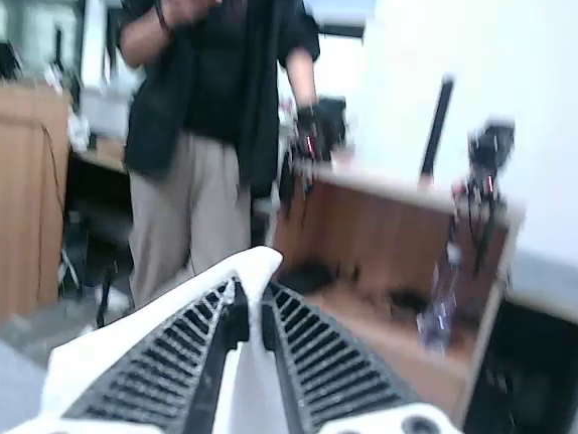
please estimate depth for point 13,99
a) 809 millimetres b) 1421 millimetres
b)
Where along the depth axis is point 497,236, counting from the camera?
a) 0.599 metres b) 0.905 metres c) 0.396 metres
b)
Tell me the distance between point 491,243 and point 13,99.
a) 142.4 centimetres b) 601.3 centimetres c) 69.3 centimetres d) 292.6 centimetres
a)
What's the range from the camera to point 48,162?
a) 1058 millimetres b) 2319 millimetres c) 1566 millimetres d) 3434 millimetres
c)
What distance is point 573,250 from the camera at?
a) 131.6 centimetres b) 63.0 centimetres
a)
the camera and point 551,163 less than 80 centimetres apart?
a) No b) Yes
a)
